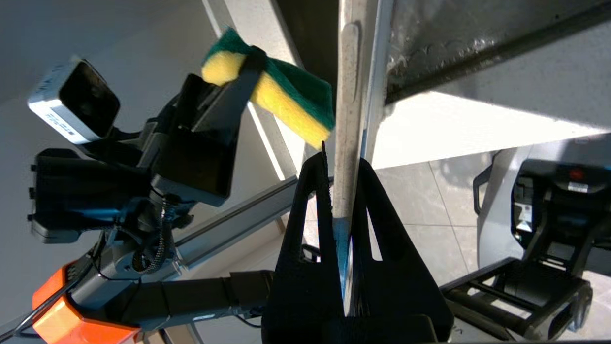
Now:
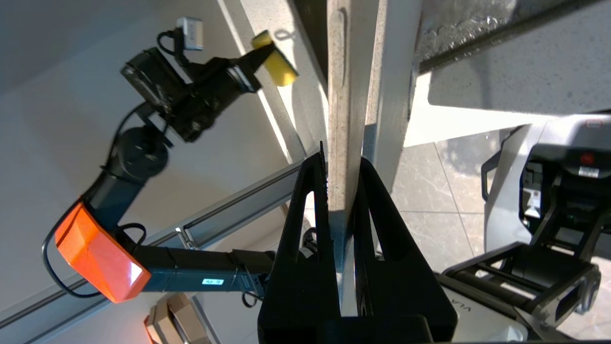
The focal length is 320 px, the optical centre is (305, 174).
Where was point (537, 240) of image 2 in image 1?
[529, 255]
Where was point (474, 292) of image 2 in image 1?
[466, 313]
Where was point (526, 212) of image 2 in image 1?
[517, 226]
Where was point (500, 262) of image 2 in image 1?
[492, 279]
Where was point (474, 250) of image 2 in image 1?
[468, 262]
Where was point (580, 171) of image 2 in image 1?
[569, 186]
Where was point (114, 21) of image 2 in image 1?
[103, 39]
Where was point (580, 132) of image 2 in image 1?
[568, 148]
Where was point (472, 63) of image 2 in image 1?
[461, 86]
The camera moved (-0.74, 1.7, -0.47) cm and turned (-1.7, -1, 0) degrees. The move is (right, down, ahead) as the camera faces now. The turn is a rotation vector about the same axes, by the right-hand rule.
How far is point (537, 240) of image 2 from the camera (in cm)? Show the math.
Same point in image 1: (529, 255)
Lens distortion: small
Without the rotation = (529, 255) rotated by (1.7, 1, 0) degrees = (536, 246)
Disparity in y = 246 - 240 = 6 px, too small to triangulate
Depth ~ 86.8 cm
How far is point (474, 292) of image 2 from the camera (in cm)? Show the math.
Same point in image 1: (466, 313)
Lens distortion: small
Without the rotation = (466, 313) rotated by (1.7, 1, 0) degrees = (471, 303)
Disparity in y = 303 - 292 = 11 px
Pixels from centre = 303 - 174 = 129 px
Depth = (focal length * move down - pixels from centre * move ahead) / disparity = (320 * 1.7 - 129 * (-0.47)) / 11 = (544 - (-60.63)) / 11 = 604.63 / 11 = 55.0 cm
